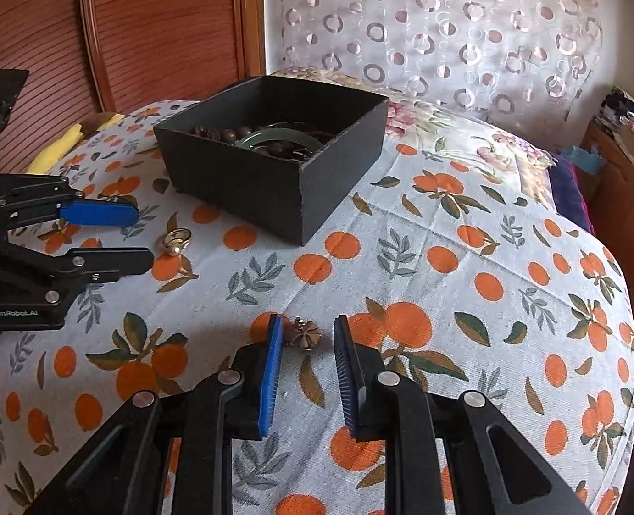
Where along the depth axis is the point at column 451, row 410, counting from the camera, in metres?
about 0.068 m
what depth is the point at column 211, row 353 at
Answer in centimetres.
about 12.2 cm
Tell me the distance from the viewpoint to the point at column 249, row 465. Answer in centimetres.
about 9.1 cm
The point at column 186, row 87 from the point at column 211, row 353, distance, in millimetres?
about 1137 mm
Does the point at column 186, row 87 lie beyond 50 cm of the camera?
yep
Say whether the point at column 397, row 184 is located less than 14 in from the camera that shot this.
yep
